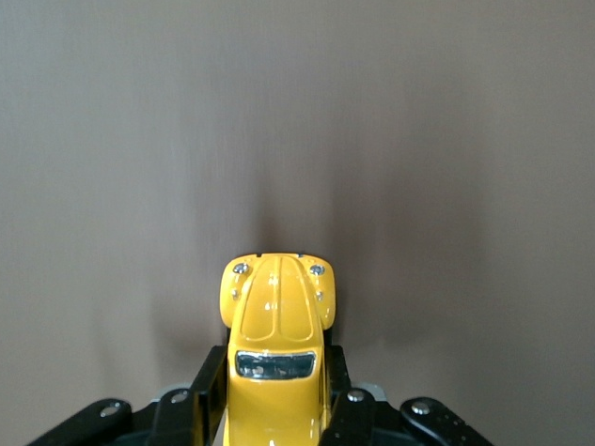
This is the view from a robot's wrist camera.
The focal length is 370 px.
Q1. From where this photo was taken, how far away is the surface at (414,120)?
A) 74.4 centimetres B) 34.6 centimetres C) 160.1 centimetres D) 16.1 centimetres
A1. D) 16.1 centimetres

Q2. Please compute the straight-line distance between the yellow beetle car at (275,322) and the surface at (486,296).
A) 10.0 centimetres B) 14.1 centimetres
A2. A) 10.0 centimetres

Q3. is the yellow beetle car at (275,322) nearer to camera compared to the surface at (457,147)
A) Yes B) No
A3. A) Yes

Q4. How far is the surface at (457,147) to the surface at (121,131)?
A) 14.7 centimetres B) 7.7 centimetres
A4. A) 14.7 centimetres

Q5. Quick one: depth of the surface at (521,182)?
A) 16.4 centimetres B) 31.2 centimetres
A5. A) 16.4 centimetres

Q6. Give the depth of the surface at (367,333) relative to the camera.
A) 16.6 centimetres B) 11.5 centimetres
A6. A) 16.6 centimetres

